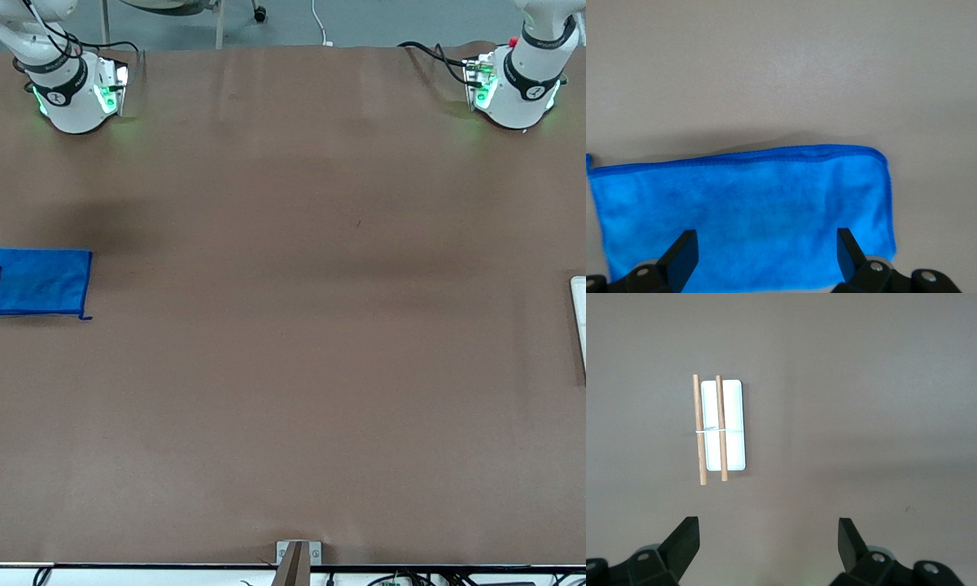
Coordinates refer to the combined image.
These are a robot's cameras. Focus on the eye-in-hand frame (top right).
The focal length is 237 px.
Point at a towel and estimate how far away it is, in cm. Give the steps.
Pixel: (745, 207)
Endpoints: (602, 237), (892, 209)
Size in the image = √((892 − 602)² + (237 − 209)²) = 291 px
Physical size ≈ 28.9 cm
Depth = focal length × physical size ÷ size in the image = 237 × 28.9 ÷ 291 = 23.5 cm
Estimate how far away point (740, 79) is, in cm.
21.8
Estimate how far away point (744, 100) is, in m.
0.221
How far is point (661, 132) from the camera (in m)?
0.222
